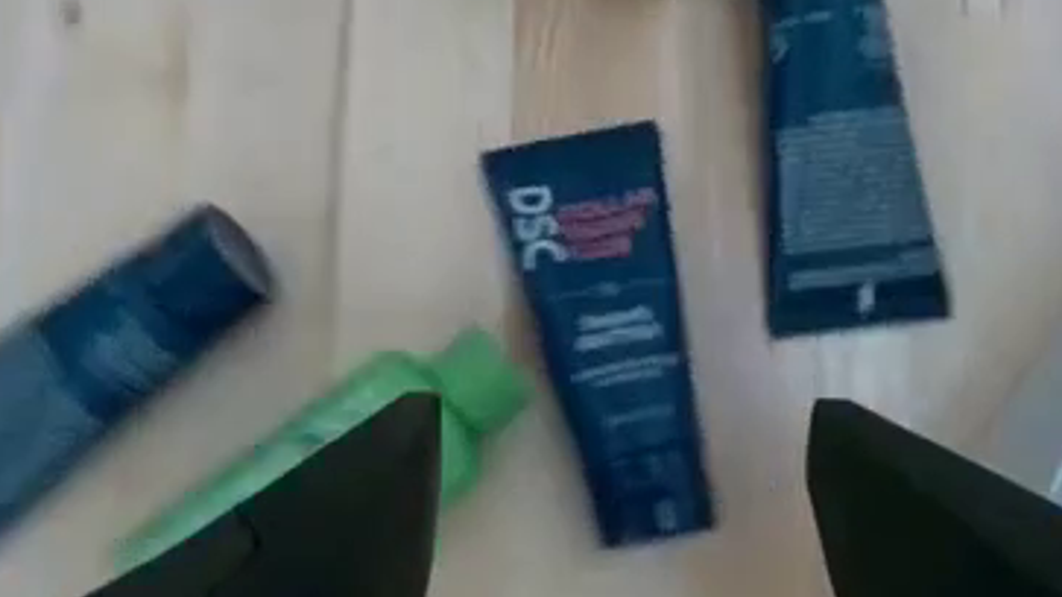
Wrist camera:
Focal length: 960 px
Width-wise, the navy tube at [592, 326] comes in at 33 millimetres.
The camera sees the navy tube at [592, 326] at a depth of 220 millimetres.
